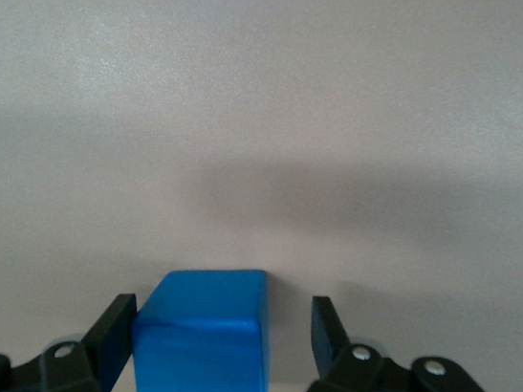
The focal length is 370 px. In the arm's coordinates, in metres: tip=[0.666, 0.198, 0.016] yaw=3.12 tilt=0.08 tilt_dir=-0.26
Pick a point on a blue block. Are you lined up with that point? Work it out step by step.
Blue block: pixel (202, 334)
Where the gripper would land: (227, 311)
Offset right in the picture ≈ -0.005 m
Offset up in the picture ≈ 0.005 m (measured in the arm's xy plane; from this camera angle, the point appears below the landing spot)
Picture right, in the arm's axes = (cos(yaw), sin(yaw)) = (cos(3.12), sin(3.12)) = (-1.000, 0.022)
Picture up, in the arm's axes = (-sin(yaw), cos(yaw)) = (-0.022, -1.000)
Move = offset right · picture right + offset up · picture up = -0.005 · (-1.000, 0.022) + 0.005 · (-0.022, -1.000) = (0.005, -0.005) m
Target = tip + move = (0.666, 0.198) + (0.005, -0.005) = (0.671, 0.193) m
Distance to move = √(0.005² + (-0.005)²) = 0.007 m
Lined up (within 0.02 m)? 0.007 < 0.02, so yes
